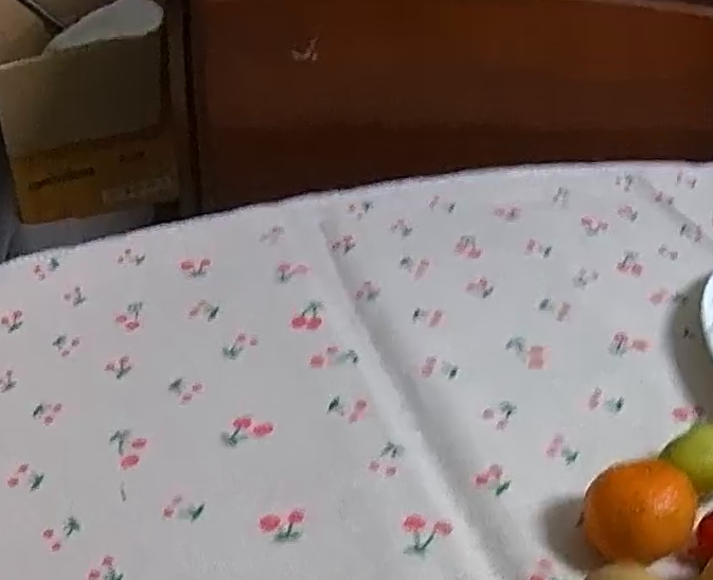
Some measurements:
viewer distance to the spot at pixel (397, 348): 30 cm.
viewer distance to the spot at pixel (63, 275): 35 cm.
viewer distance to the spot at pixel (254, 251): 37 cm.
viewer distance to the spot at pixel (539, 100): 46 cm.
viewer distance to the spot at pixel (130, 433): 27 cm.
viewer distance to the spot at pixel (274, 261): 36 cm.
